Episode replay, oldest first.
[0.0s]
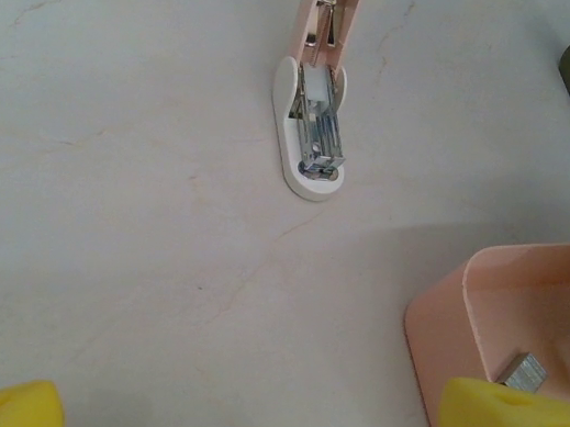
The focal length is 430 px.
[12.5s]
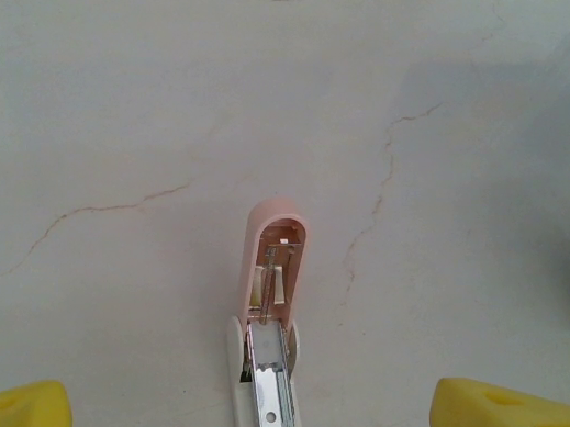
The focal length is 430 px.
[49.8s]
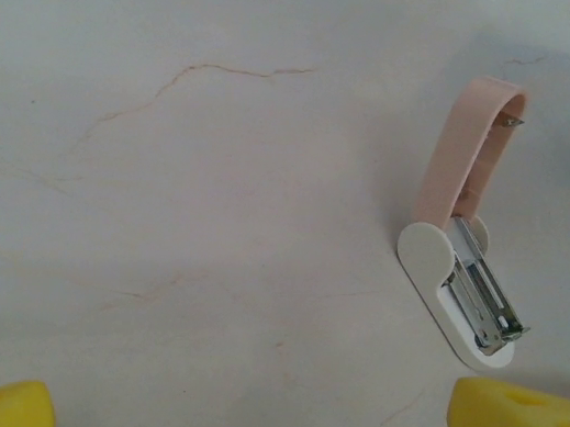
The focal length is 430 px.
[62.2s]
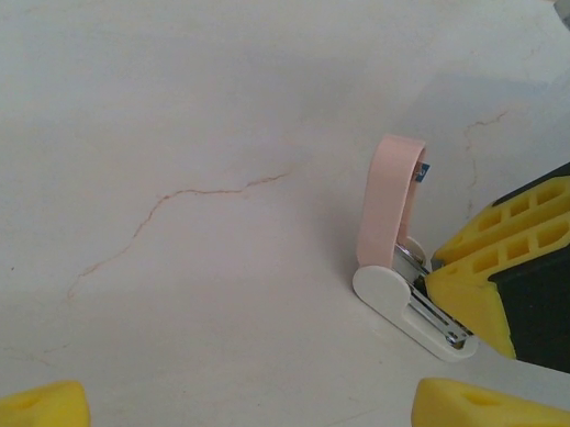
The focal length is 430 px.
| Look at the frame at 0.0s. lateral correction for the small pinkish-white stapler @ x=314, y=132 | 2.9 cm to the right. |
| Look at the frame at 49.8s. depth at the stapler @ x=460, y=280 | 16.7 cm. |
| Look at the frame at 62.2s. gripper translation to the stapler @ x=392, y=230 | 5.8 cm to the right, 0.0 cm up, 8.9 cm forward. |
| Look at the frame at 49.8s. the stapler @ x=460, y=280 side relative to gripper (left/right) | Right. |
